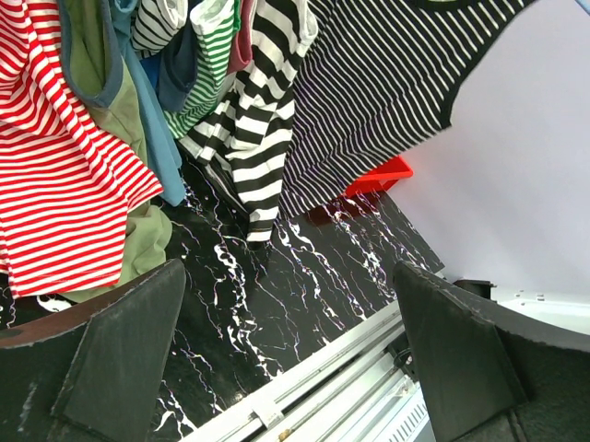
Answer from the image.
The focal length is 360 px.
The depth of the point at (41, 277) is 35 centimeters.
From the viewpoint of this photo, the point at (232, 297) is 49 centimeters away.
The distance from the camera to the point at (449, 319) minus the distance to the point at (556, 411) comes out to 4 centimeters.
